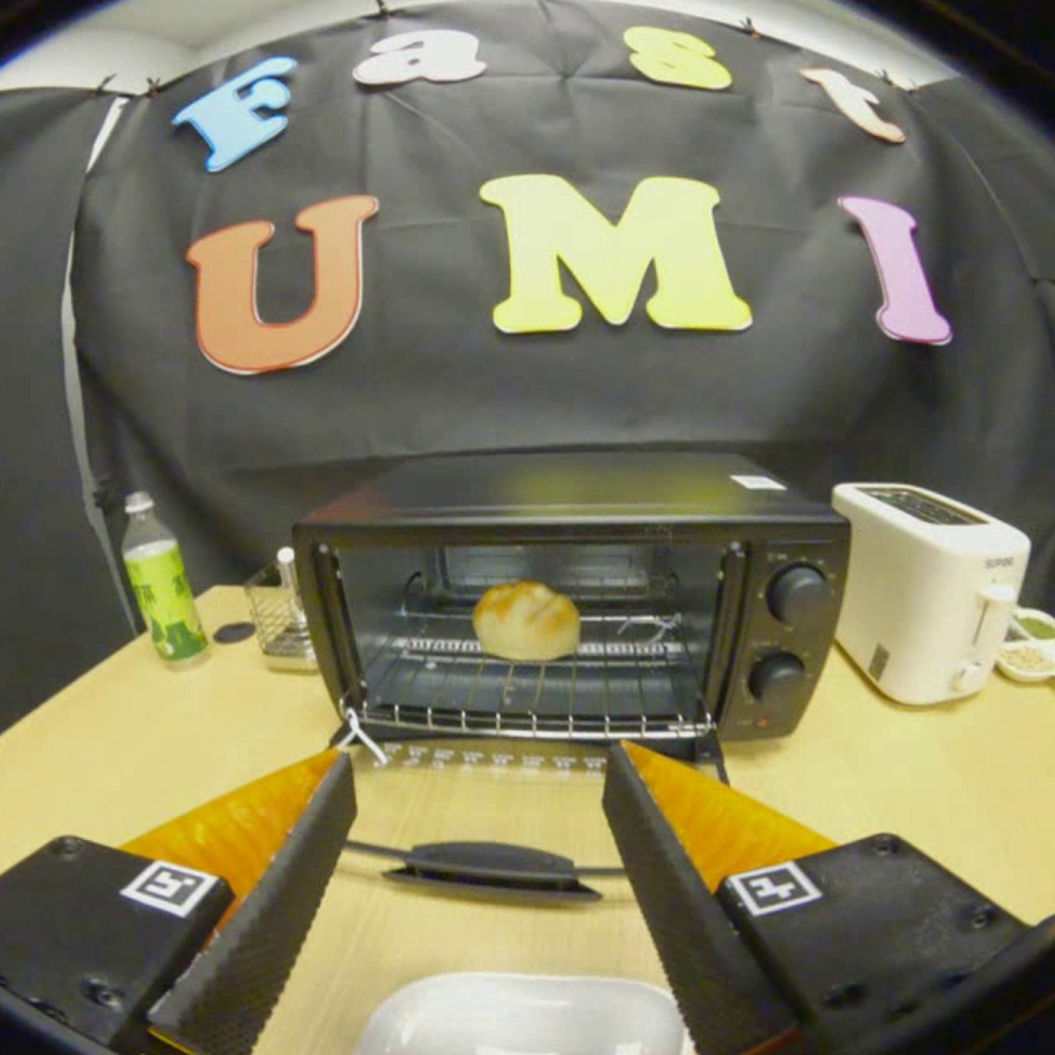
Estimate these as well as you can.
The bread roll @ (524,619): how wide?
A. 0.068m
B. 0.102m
A.
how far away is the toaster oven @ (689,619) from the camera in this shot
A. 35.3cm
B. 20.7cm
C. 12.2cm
A.
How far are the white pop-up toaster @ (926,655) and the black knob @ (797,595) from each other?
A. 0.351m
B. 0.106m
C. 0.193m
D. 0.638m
C.
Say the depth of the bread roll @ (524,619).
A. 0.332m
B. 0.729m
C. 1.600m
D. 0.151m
A.
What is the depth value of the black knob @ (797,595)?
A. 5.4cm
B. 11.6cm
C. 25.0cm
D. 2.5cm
C.
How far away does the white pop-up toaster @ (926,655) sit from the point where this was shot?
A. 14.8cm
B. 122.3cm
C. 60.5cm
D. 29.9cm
D.
